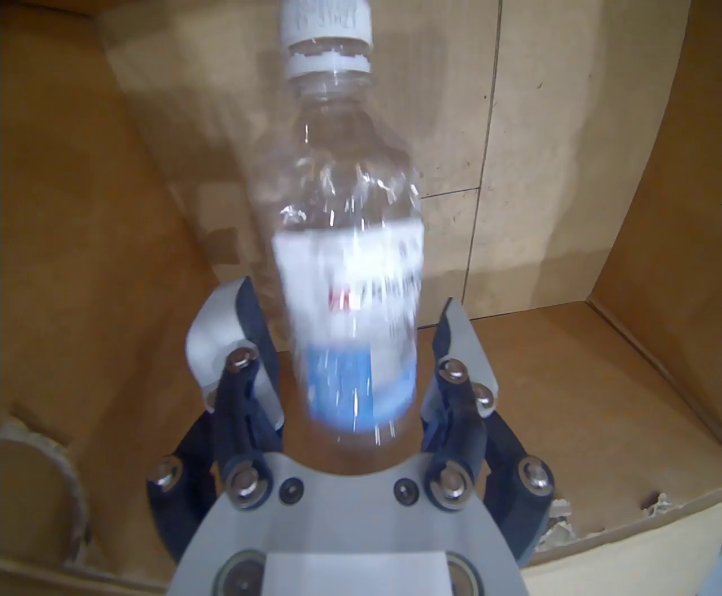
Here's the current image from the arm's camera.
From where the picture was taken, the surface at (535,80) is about 12.6 cm away.
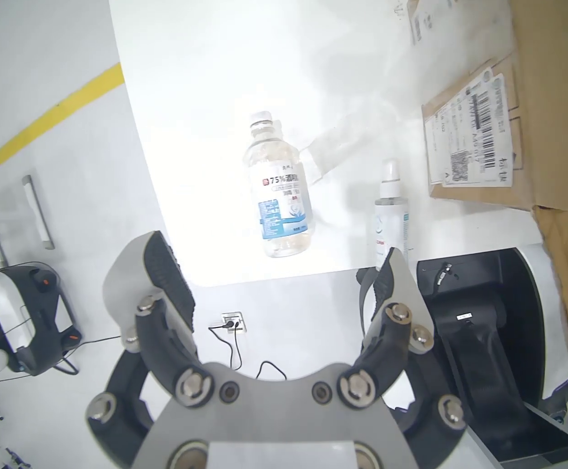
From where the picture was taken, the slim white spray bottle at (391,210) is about 26.1 cm away.
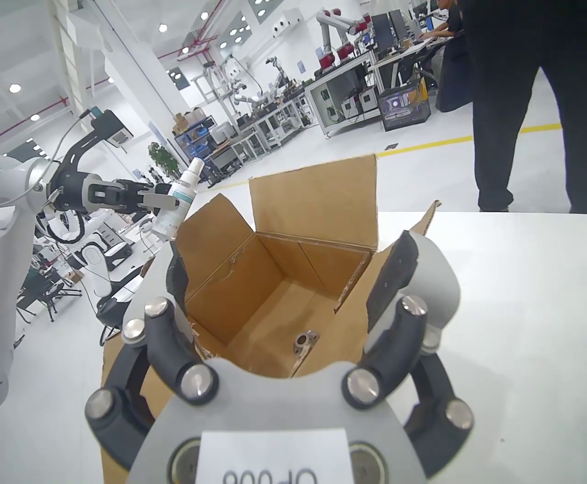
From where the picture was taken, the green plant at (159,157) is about 549.8 cm away.
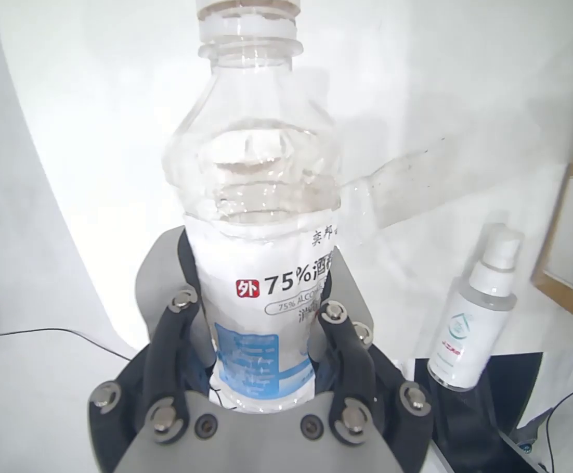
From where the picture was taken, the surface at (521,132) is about 17.3 cm away.
